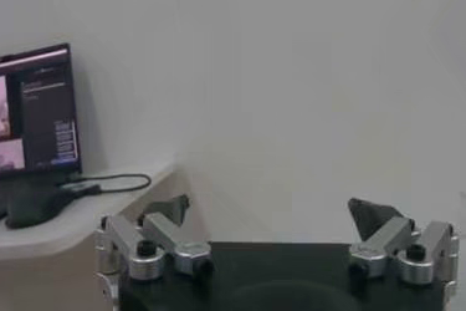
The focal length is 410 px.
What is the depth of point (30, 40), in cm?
85.4
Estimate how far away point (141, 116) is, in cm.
81.0
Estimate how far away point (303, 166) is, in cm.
74.5
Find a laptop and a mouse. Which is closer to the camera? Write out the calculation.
Laptop: at (1, 128), depth ≈ 83.1 cm
Mouse: at (35, 205), depth ≈ 53.5 cm
Comparison: 53.5 < 83.1
Closer to the camera: mouse
